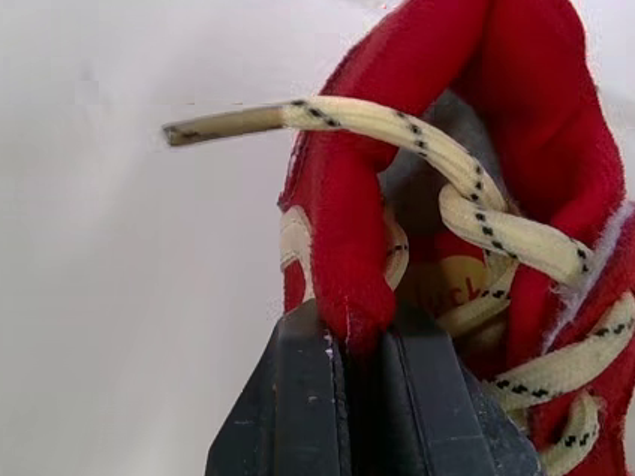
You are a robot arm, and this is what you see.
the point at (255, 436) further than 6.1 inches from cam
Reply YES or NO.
NO
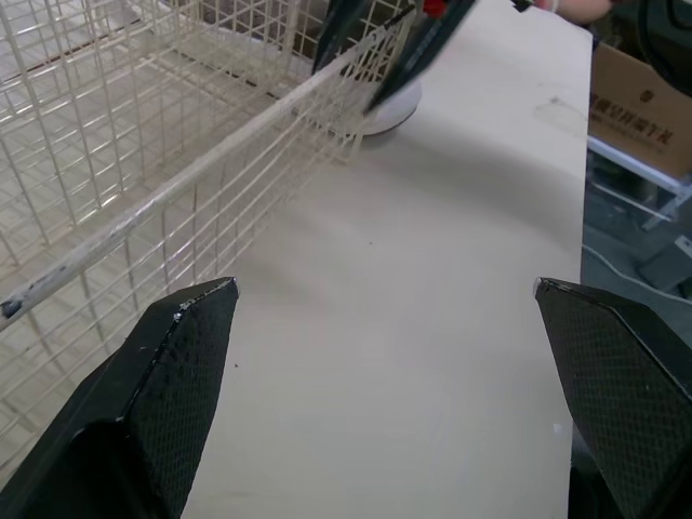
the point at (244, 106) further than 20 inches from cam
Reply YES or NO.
NO
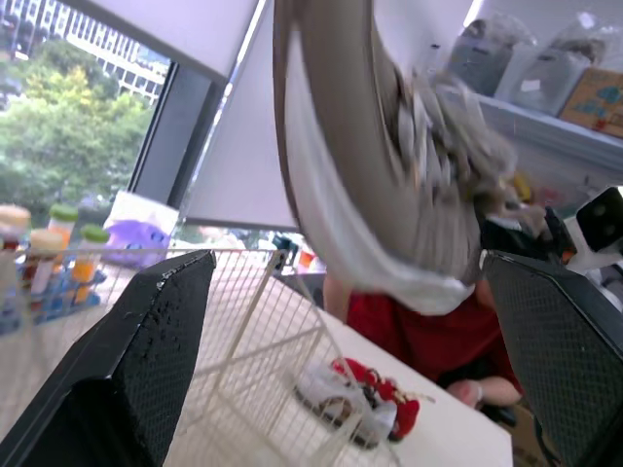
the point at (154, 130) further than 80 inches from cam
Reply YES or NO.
NO
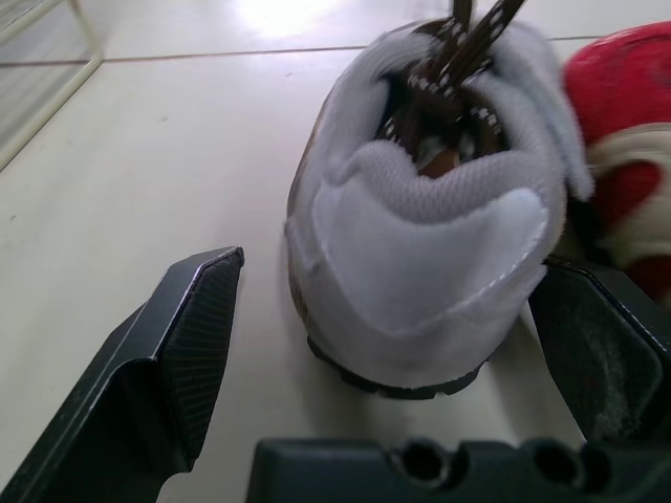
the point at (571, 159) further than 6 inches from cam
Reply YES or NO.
NO
